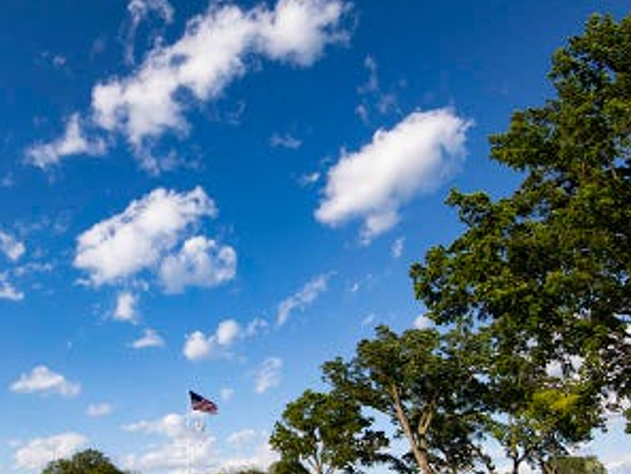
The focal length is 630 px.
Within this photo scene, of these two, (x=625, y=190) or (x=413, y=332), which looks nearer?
(x=625, y=190)

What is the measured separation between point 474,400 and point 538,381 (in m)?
31.2

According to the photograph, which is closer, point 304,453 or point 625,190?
point 625,190

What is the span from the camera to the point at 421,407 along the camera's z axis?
55.9 metres

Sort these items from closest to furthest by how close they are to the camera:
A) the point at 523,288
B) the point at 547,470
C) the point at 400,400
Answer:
1. the point at 523,288
2. the point at 400,400
3. the point at 547,470

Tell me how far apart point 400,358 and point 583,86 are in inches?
1262

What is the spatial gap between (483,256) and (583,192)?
13.2ft

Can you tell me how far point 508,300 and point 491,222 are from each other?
12.4ft

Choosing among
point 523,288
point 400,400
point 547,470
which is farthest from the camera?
point 547,470

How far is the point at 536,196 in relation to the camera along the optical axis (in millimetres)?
26215

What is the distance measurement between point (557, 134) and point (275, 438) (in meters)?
45.0

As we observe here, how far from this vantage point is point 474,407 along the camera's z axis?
2213 inches

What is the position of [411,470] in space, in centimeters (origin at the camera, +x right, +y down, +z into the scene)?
(804, 2086, 5809)

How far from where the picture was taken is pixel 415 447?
53.1m

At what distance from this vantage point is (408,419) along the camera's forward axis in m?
55.6

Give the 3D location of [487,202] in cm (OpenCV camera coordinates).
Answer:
(666, -132, 2733)

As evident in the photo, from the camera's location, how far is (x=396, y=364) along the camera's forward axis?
179ft

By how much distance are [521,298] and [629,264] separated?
3519mm

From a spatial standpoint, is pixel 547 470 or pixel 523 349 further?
pixel 547 470

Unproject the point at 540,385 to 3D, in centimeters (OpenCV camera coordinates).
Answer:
(836, 577, 2613)

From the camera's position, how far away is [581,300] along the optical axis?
79.8 ft

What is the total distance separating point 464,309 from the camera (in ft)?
92.7

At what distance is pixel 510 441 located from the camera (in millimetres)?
57076
